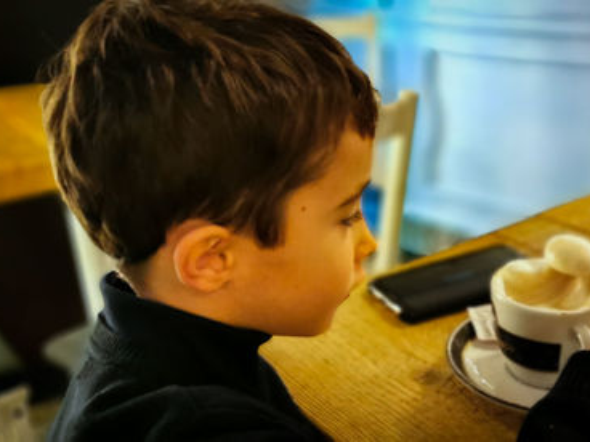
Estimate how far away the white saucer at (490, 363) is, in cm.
68.4
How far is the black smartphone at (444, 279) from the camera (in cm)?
81.1
